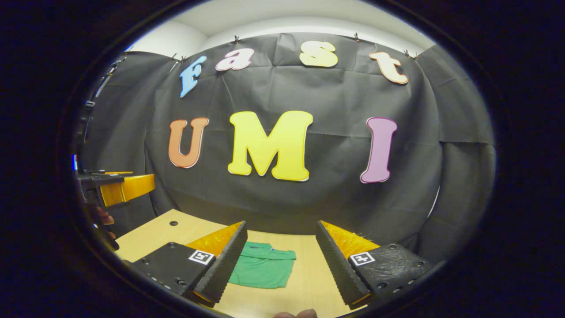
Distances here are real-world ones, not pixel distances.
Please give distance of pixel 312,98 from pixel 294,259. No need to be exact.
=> 0.79 metres
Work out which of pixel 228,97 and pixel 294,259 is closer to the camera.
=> Pixel 294,259
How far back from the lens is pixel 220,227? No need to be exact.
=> 0.62 metres
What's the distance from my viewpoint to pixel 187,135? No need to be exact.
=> 0.62 metres
